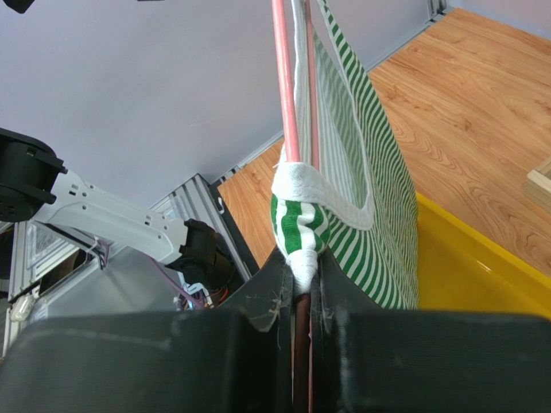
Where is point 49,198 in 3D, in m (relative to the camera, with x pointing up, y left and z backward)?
(0.010, 0.273, -0.470)

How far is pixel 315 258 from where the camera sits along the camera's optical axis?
0.113m

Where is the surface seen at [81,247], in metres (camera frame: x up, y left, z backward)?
(-0.095, 0.449, -0.897)

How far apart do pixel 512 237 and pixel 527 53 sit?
40.2 cm

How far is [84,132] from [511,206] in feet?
2.608

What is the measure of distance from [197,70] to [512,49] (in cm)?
63.7

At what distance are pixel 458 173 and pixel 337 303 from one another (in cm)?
61.0

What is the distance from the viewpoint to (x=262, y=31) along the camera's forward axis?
775mm

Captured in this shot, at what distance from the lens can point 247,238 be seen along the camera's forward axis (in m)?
0.752

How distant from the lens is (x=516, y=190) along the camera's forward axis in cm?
54.5

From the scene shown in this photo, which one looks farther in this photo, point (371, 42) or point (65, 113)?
point (371, 42)

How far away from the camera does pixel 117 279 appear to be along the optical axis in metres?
0.865

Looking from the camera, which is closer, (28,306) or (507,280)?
(507,280)

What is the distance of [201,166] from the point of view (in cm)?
92.7

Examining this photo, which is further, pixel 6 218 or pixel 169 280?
pixel 169 280

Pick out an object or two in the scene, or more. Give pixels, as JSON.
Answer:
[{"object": "hanger", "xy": [283, 86]}]

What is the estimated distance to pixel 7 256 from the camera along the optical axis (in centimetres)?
129.8

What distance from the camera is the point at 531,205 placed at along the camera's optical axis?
0.523 m
